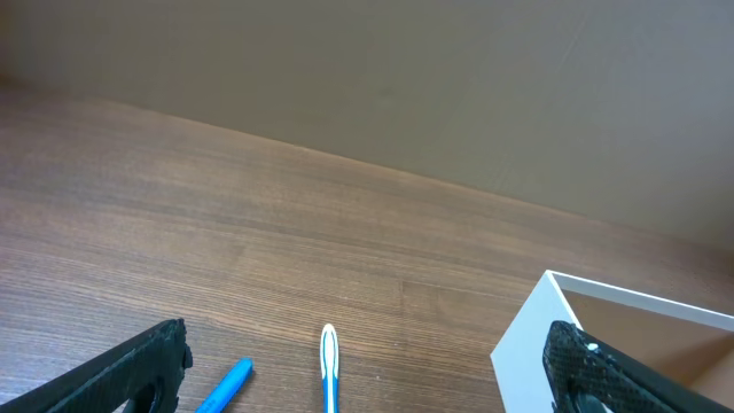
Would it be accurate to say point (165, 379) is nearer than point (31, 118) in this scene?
Yes

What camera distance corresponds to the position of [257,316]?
0.988 ft

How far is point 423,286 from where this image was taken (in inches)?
15.29

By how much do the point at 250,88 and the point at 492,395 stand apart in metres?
0.502

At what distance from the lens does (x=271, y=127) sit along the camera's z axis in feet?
1.930

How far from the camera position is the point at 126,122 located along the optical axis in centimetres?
52.0

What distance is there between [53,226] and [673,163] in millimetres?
839

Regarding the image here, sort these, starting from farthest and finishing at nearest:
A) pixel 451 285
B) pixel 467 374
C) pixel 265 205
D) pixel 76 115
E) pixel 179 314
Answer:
pixel 76 115 → pixel 265 205 → pixel 451 285 → pixel 467 374 → pixel 179 314

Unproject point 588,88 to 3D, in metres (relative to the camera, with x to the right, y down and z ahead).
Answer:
(0.330, -0.177, 0.549)

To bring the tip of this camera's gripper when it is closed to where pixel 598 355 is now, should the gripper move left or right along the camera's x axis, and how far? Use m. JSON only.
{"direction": "right", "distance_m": 0.048}

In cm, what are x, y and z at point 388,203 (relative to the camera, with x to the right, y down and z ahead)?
(2.9, -0.6, 51.9)

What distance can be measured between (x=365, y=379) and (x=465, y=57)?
1.471 feet

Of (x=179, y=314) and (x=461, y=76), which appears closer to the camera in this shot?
(x=179, y=314)

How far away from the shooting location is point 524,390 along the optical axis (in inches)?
10.36

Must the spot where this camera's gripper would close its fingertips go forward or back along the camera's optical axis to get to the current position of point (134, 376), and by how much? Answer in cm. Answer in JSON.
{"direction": "back", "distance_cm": 2.0}

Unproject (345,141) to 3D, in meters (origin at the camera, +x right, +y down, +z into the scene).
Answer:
(-0.035, -0.106, 0.599)

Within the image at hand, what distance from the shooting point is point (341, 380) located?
272mm

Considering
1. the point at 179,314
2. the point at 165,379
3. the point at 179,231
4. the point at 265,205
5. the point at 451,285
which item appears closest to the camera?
the point at 165,379

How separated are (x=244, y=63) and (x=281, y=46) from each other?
6.1cm

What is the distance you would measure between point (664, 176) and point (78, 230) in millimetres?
817

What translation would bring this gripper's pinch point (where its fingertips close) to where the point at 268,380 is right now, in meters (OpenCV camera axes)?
(-0.067, 0.086, 0.162)

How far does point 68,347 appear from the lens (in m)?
0.241

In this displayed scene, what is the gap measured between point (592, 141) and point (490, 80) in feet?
0.662

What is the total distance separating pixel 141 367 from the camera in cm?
7.7

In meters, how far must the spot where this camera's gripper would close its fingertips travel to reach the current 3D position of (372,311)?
0.251

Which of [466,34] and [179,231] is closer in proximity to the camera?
[179,231]

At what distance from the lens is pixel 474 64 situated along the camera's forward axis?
536 millimetres
